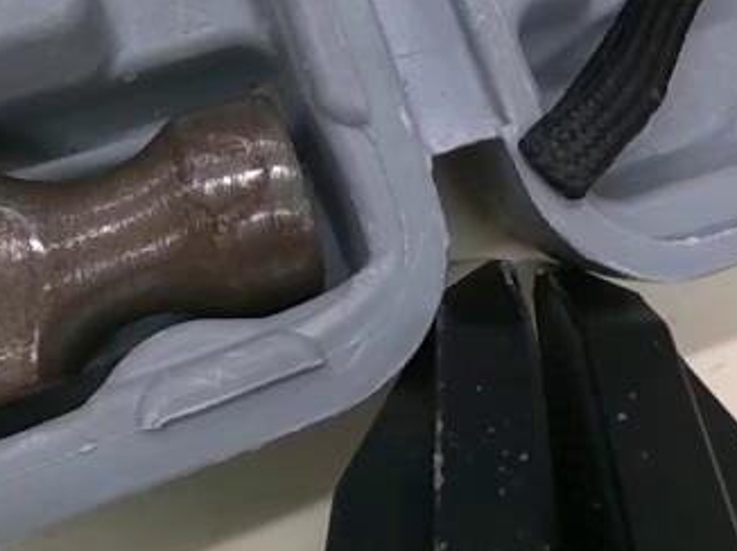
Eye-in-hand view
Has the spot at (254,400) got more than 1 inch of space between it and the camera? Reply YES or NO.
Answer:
YES.
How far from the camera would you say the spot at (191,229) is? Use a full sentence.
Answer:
The spot at (191,229) appears at a camera distance of 2.9 inches.
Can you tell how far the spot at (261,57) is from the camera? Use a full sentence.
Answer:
The camera is separated from the spot at (261,57) by 3.3 inches.
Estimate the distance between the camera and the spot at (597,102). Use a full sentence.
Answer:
The distance from the camera to the spot at (597,102) comes out to 3.1 inches.
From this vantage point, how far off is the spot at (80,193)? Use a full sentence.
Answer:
The spot at (80,193) appears at a camera distance of 3.0 inches.
